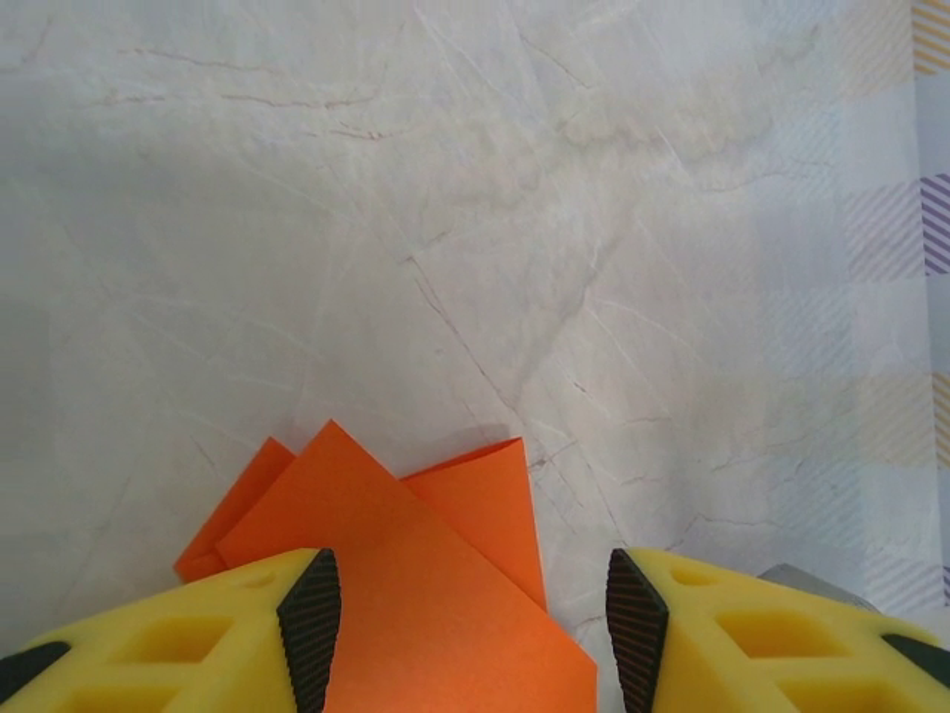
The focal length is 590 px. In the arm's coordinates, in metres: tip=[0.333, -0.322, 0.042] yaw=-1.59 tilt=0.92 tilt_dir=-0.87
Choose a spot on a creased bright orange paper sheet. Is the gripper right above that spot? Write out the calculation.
Creased bright orange paper sheet: pixel (440, 632)
Spot straight below the gripper: (393, 557)
Gap right in the image: about 0.012 m
Gap up in the image: about -0.017 m
Image right, in the arm's axes = (cos(yaw), sin(yaw)) = (cos(-1.59), sin(-1.59)) = (-0.019, -1.000)
Image up, in the arm's axes = (-sin(yaw), cos(yaw)) = (1.000, -0.019)
Move = gap right * image right + gap up * image up = 0.012 * (-0.019, -1.000) + (-0.017) * (1.000, -0.019) = (-0.017, -0.012) m
New position = tip + move = (0.333, -0.322) + (-0.017, -0.012) = (0.316, -0.334) m
Distance to move = sqrt((-0.017)^2 + (-0.012)^2) = 0.021 m
Lined up (within 0.02 m)? 0.021 >= 0.02, so no
